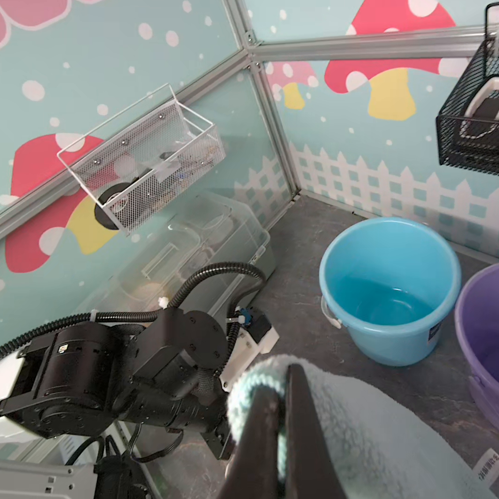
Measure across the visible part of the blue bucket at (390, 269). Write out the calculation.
True size ≈ 21.7 cm
Opposite edges: (323, 259), (446, 314)
Size in pixels = √((446 - 323)² + (314 - 259)²) = 135 px
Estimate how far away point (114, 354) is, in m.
0.294
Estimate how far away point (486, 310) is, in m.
0.501
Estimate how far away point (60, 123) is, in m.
0.597
